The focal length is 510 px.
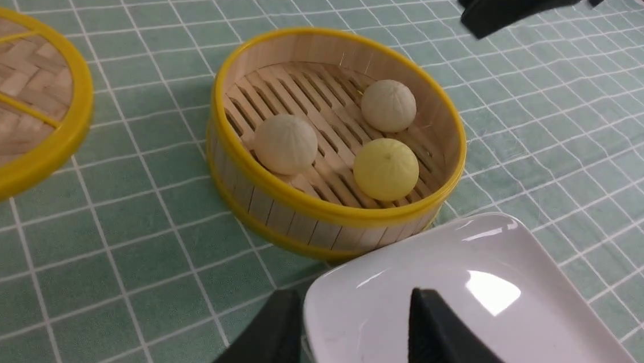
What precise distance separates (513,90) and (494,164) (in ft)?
0.486

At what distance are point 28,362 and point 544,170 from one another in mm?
498

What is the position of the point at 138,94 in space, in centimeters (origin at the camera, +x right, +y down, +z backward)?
(-16.7, -7.9, -47.9)

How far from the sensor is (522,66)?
0.680m

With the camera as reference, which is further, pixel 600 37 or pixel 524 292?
pixel 600 37

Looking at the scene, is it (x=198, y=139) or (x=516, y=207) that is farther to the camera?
(x=516, y=207)

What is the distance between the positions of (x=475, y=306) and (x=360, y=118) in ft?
0.663

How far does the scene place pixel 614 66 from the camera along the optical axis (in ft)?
2.437

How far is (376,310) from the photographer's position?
0.392 m

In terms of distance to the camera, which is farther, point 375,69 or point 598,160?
point 598,160

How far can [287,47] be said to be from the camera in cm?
50.4

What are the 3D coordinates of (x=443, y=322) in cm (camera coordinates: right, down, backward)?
(2.3, 2.6, -9.6)

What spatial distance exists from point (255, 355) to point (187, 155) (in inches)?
14.98

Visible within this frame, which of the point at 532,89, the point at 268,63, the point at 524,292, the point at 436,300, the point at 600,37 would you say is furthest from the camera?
the point at 600,37

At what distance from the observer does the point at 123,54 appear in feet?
1.665

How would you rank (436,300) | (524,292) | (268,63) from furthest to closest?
(268,63) → (524,292) → (436,300)

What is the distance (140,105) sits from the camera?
0.471 metres

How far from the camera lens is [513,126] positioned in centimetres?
59.3

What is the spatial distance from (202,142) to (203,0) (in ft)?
0.710

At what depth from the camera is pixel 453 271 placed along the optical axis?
432mm

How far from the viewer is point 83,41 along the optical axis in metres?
0.505

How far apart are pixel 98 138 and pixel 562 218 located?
441 mm

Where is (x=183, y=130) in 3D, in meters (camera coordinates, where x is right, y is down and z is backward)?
(-0.123, -0.045, -0.465)
